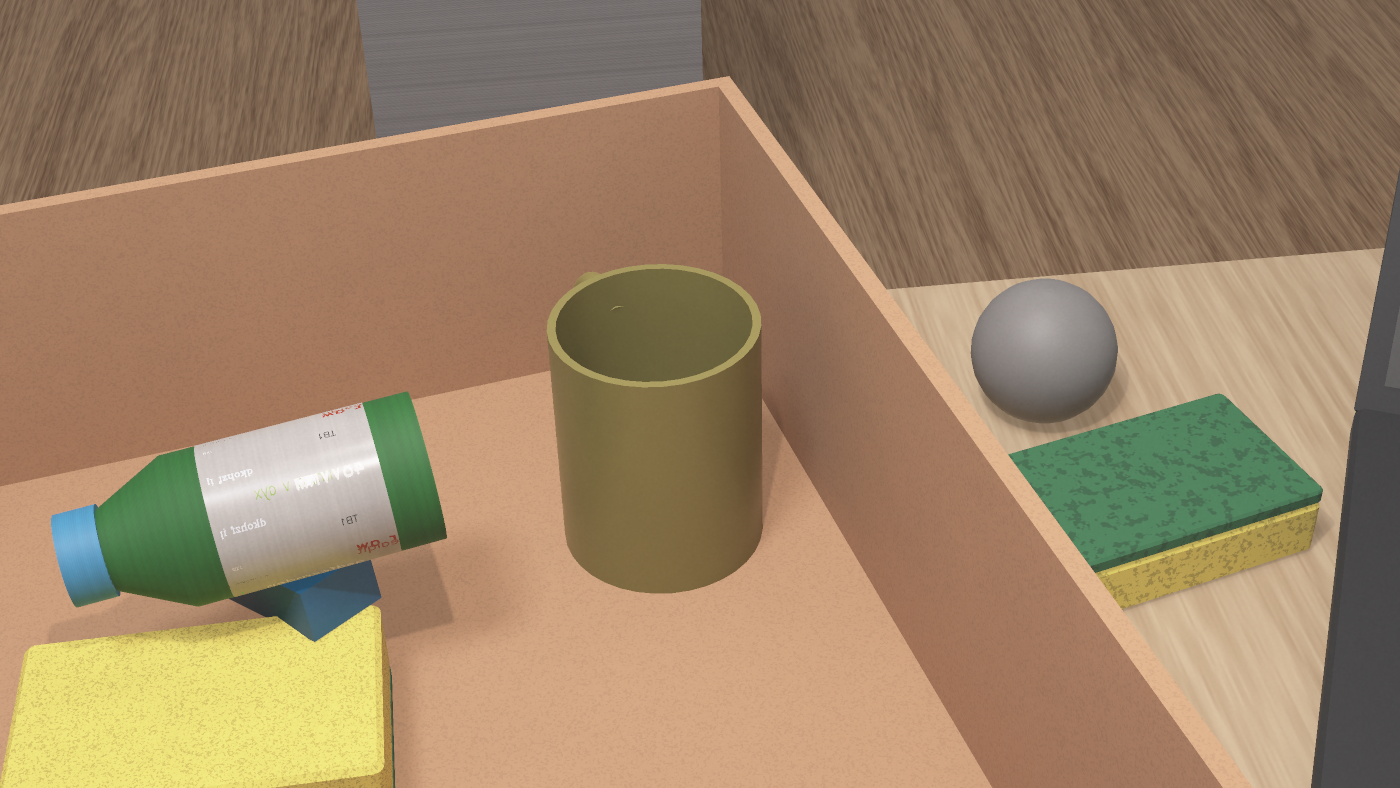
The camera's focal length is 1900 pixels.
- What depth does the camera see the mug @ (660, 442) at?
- It's roughly 63.4 centimetres from the lens.
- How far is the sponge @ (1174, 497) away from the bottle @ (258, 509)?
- Straight line: 31.6 centimetres.
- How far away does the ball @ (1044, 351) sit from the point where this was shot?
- The camera is 71.6 centimetres from the ball @ (1044, 351).
